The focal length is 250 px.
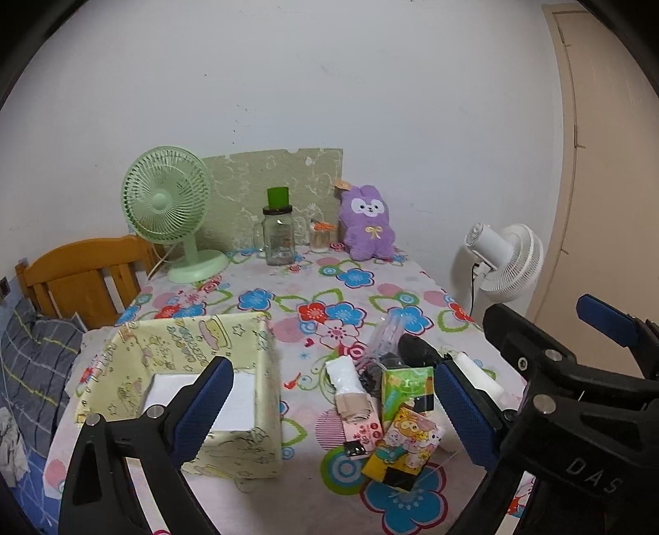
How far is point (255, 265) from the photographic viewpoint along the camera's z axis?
0.624 meters

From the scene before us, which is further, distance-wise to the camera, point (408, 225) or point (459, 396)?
point (408, 225)

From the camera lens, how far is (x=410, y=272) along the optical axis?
1.946 feet

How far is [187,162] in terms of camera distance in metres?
0.397

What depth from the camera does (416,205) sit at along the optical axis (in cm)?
75.9

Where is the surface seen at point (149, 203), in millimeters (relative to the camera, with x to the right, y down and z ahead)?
(-370, -171, 395)

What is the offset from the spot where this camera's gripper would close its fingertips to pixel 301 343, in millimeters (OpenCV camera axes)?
(-46, 48, 245)

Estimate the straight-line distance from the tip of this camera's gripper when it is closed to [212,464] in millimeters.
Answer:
158

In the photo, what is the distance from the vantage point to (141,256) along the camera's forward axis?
2.014ft

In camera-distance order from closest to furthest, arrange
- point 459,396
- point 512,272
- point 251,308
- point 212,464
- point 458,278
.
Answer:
point 459,396
point 212,464
point 251,308
point 512,272
point 458,278

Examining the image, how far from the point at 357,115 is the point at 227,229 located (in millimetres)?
502

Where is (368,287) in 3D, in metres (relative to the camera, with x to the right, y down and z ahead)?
(0.074, -0.001, 0.525)

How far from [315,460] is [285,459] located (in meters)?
0.031

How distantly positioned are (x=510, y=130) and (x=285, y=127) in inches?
33.09

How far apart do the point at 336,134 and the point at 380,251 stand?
353 mm

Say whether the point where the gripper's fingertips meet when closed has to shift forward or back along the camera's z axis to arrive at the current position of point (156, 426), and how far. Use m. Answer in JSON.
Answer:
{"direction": "back", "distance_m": 0.073}

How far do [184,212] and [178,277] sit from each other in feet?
0.609

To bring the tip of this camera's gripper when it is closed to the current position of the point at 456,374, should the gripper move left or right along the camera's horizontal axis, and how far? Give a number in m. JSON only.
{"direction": "right", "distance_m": 0.054}

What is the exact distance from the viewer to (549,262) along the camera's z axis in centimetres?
91.1

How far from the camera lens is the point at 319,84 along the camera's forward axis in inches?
20.83

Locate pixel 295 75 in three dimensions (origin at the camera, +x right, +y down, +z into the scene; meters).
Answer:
(-0.098, -0.578, 0.503)

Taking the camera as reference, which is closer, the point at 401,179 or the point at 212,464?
the point at 212,464

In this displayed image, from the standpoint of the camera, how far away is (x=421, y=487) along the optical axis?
180 mm

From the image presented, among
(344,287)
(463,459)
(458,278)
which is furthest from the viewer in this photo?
(458,278)

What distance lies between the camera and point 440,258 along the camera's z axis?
874 mm

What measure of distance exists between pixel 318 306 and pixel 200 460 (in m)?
0.338

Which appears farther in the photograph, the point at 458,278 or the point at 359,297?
the point at 458,278
